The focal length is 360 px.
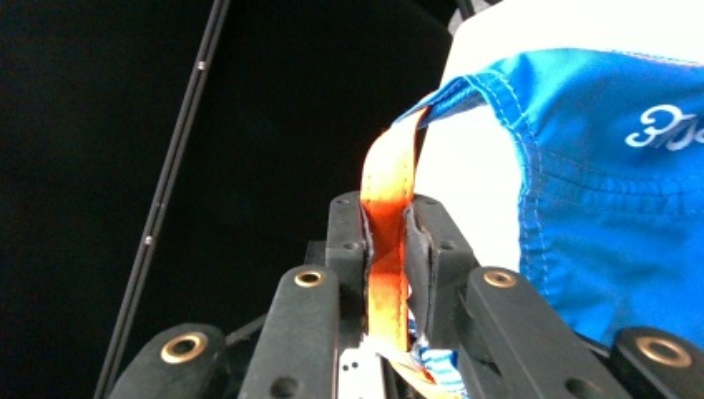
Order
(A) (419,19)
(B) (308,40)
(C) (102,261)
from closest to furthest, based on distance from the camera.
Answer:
(C) (102,261)
(B) (308,40)
(A) (419,19)

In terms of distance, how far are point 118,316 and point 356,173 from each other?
0.841 meters

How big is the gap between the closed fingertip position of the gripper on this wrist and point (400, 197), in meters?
0.011

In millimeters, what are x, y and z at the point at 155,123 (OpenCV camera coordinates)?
(-549, -210, 1006)

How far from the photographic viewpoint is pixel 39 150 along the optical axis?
916 millimetres

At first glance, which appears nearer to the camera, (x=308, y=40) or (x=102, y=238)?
(x=102, y=238)

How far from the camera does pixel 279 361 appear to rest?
54 millimetres

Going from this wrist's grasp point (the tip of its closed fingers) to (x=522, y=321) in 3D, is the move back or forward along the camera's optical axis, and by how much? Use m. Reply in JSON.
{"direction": "back", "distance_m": 0.050}

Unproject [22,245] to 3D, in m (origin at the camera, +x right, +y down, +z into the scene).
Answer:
(-0.852, 0.119, 0.928)

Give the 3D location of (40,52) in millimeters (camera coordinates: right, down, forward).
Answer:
(-775, -366, 894)

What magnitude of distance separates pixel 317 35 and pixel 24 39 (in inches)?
29.92

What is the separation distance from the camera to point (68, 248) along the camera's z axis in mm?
965

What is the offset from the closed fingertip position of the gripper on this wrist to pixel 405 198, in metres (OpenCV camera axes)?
(0.009, -0.007, 0.005)

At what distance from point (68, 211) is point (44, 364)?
0.427m

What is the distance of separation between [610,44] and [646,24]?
0.105 feet

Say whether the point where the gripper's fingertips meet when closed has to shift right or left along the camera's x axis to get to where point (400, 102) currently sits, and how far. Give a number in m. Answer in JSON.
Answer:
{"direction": "right", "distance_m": 0.171}

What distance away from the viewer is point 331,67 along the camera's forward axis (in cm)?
119.3

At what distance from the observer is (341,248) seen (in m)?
0.082

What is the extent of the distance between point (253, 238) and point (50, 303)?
1.821 ft

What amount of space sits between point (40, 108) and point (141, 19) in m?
0.345

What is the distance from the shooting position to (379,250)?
122 millimetres

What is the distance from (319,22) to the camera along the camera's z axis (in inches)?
45.58

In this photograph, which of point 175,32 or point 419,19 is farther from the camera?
point 419,19

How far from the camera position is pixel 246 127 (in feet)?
3.644

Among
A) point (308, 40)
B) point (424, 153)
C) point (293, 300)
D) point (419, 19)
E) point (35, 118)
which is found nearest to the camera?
point (293, 300)

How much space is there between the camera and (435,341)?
0.086 meters

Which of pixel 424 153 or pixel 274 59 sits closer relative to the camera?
pixel 424 153
